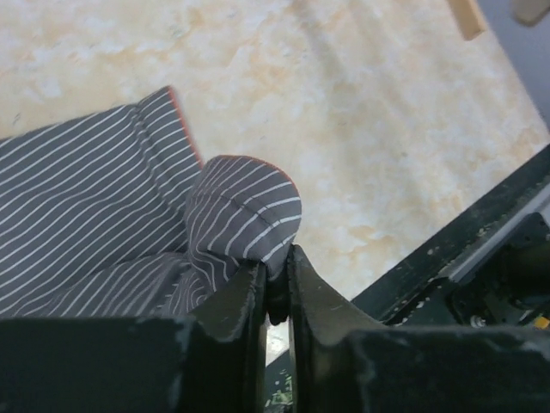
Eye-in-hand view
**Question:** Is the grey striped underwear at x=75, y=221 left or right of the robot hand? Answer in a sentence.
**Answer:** The lateral correction needed for the grey striped underwear at x=75, y=221 is to the left.

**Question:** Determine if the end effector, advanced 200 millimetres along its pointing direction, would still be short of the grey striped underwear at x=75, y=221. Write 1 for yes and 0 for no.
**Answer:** 0

